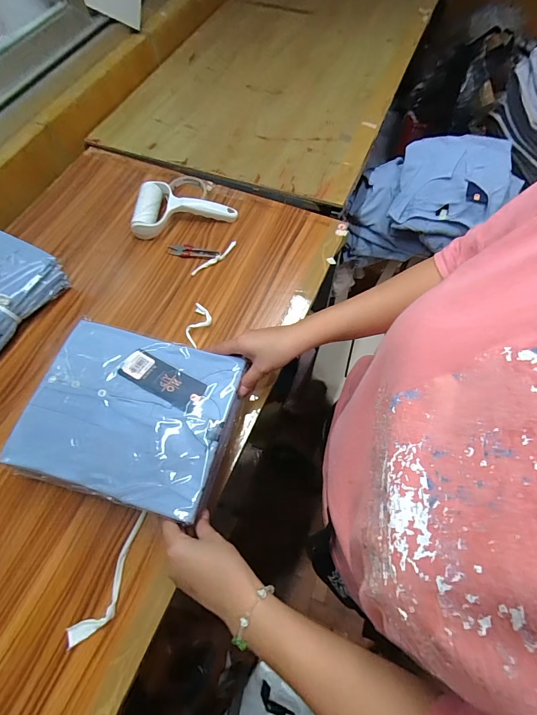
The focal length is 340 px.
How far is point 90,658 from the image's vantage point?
1.265 feet

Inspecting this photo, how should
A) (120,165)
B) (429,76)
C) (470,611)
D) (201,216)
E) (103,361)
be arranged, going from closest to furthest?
(470,611) < (103,361) < (201,216) < (120,165) < (429,76)

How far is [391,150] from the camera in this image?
5.612ft

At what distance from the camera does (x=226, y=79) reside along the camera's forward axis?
85.6 centimetres

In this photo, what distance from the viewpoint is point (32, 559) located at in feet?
1.415

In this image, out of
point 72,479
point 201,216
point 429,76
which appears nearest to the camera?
point 72,479

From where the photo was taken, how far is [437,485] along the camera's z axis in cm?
19.1

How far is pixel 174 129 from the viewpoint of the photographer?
31.62 inches

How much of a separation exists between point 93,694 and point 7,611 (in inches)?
5.52

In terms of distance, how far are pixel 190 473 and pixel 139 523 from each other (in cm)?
10.9

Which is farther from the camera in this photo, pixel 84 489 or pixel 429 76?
pixel 429 76

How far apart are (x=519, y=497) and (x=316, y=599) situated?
1.215m

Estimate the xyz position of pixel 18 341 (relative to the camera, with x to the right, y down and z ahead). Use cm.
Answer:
(-40.6, -2.5, 56.0)

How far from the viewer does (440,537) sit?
17.4 cm

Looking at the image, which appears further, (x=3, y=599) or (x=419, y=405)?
(x=3, y=599)

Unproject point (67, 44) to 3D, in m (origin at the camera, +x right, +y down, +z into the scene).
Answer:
(-0.436, -0.681, 0.748)

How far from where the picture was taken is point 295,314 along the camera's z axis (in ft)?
1.933

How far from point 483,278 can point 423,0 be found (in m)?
1.376

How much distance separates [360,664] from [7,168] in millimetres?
913

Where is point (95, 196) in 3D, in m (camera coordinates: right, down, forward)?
(-0.359, -0.333, 0.713)

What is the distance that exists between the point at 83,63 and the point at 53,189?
0.308 meters

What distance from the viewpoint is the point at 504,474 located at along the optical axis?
6.66 inches

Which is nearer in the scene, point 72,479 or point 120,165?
point 72,479
